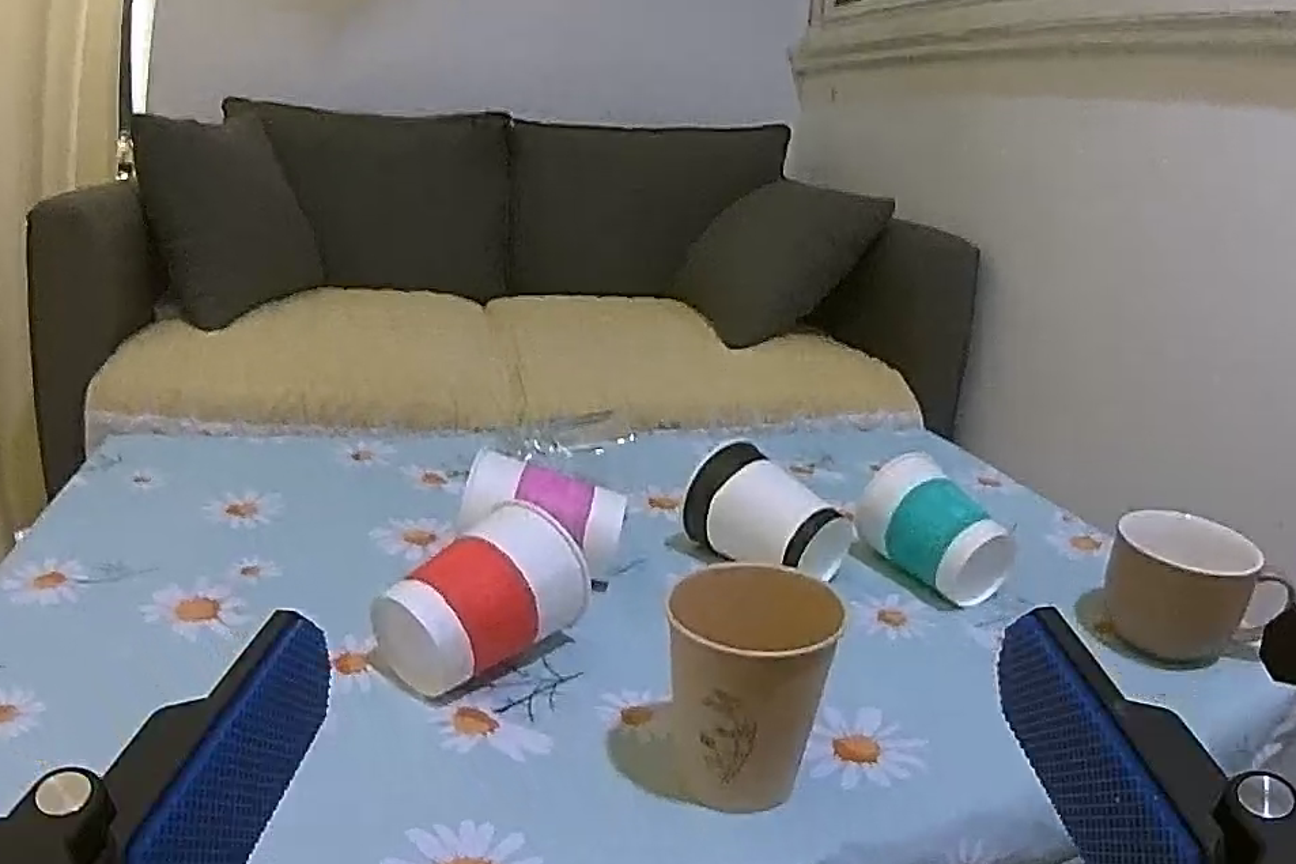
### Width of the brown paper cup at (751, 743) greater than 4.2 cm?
yes

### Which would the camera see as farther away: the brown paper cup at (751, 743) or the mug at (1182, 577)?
the mug

